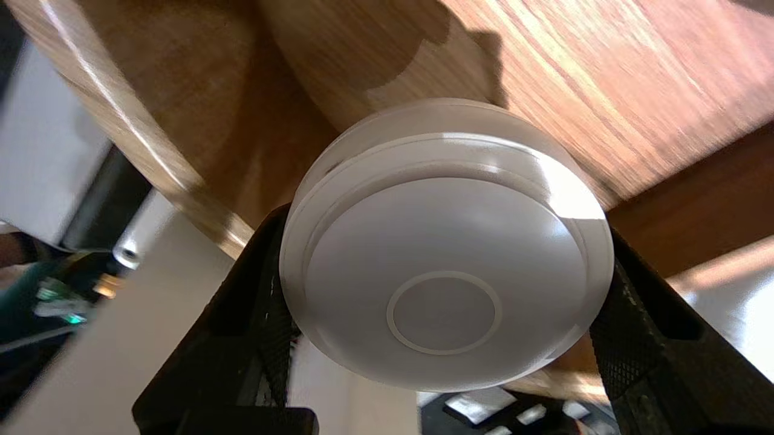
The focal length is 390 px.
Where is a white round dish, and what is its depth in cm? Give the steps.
Pixel: (447, 251)
Endpoints: (290, 210), (609, 282)
Size in the image = sqrt((609 - 290)^2 + (282 - 210)^2) = 327 px
Physical size: about 7.1 cm
Distance from the camera = focal length * physical size / size in the image = 390 * 7.1 / 327 = 8.5 cm
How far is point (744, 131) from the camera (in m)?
0.20
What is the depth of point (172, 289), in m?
0.16
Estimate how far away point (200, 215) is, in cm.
15.7
